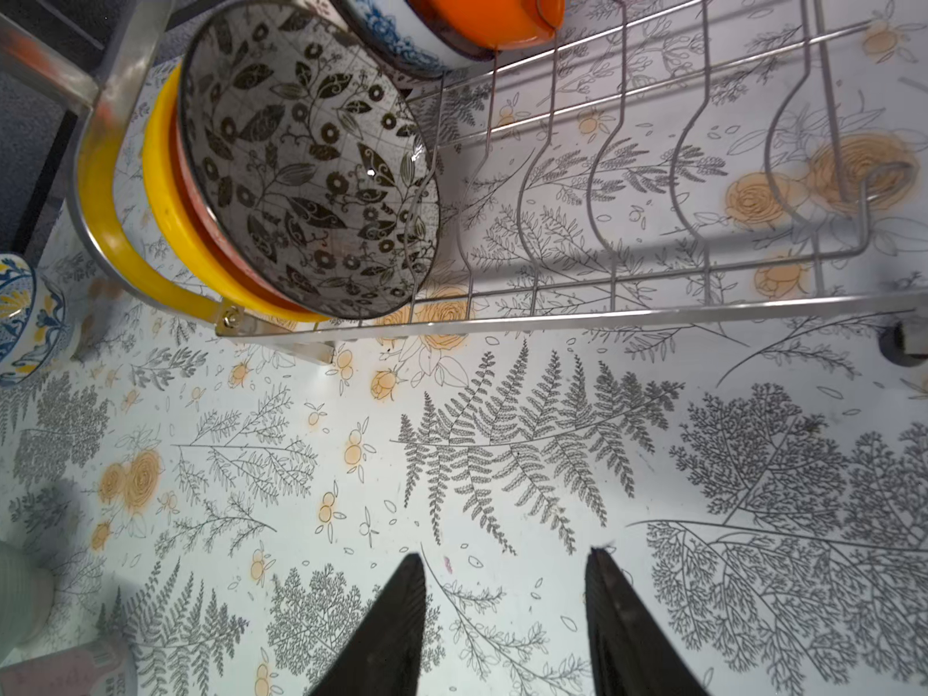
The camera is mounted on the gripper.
What left-right and up-down translation of the end effector aligns it with the blue floral bowl at pixel x=414, y=41, leaving depth alone in cm? Answer in JSON. Use signs: + is right and up. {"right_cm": -4.2, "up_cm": 12.7}
how much sideways and how much vertical for the gripper to target the dark floral bowl at pixel x=312, y=174
[cm] Answer in JSON. Positive means right and up. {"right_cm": -10.0, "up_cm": 7.4}
Is the yellow bowl at pixel x=173, y=223 further left than the gripper is? Answer in JSON. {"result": true}
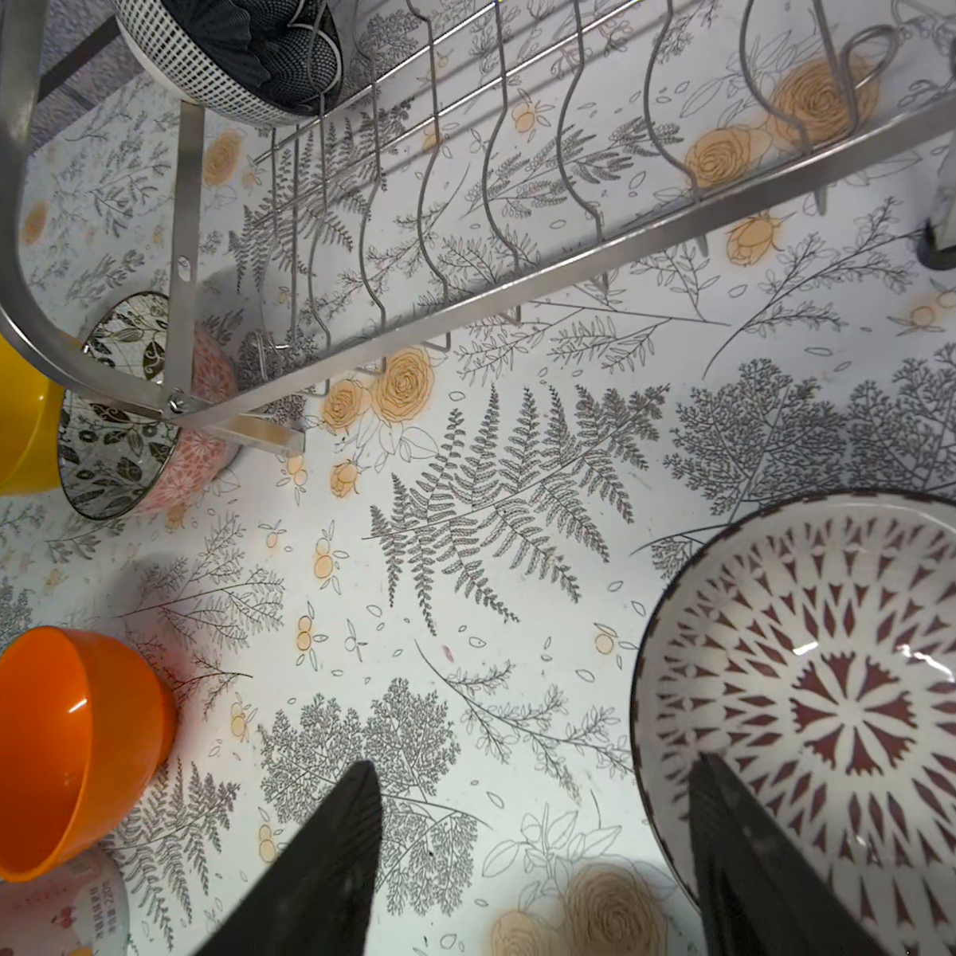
Is the white lattice-patterned bowl at pixel x=916, y=719 further left than the gripper is? Answer in JSON. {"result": false}
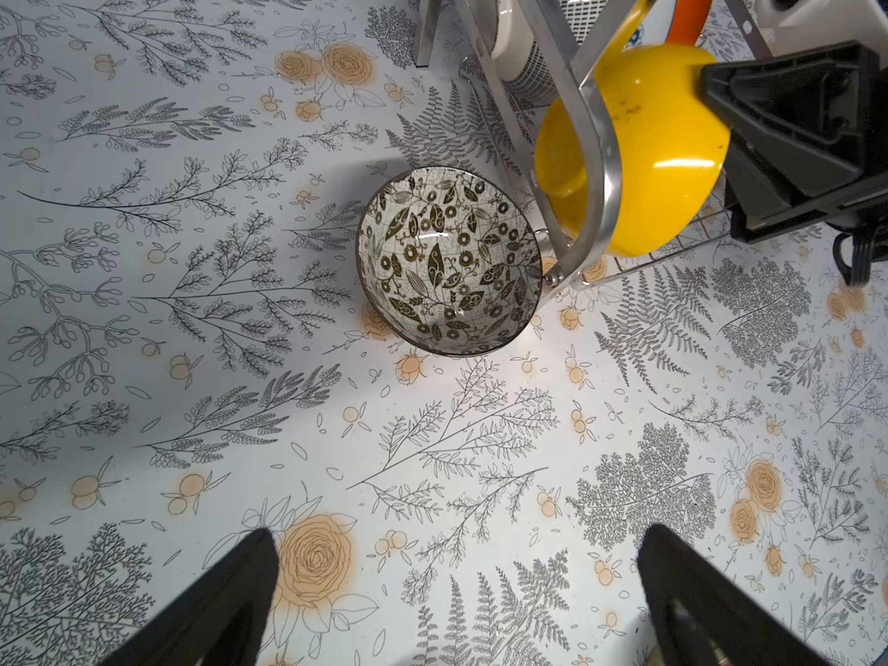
Is the plain yellow bowl at pixel x=661, y=151 further left than the gripper is? Answer in JSON. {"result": false}
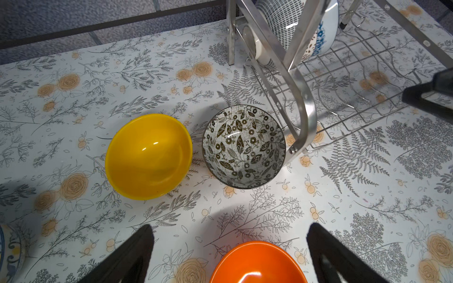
Is the orange bowl at pixel x=257, y=262 further left than the gripper is? Answer in JSON. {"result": false}
